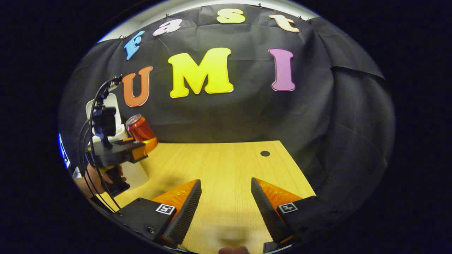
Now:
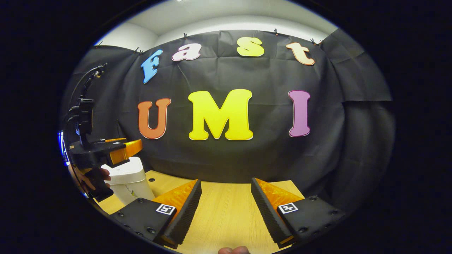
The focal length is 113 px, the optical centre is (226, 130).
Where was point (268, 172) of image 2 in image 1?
[254, 129]
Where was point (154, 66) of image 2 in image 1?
[136, 44]
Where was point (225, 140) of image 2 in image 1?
[205, 94]
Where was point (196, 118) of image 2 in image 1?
[176, 77]
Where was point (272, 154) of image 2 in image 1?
[255, 109]
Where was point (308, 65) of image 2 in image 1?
[292, 31]
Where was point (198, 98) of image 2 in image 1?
[177, 59]
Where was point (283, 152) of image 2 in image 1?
[267, 107]
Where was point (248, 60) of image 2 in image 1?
[228, 26]
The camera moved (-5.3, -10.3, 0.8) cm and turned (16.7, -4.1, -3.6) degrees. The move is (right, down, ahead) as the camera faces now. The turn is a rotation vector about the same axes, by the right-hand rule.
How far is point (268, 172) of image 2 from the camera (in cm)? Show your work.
In image 1: (254, 129)
Lens distortion: too large to triangulate
Depth: about 62.9 cm
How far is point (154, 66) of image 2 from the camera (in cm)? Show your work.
In image 1: (136, 44)
Lens distortion: too large to triangulate
Depth: about 62.5 cm
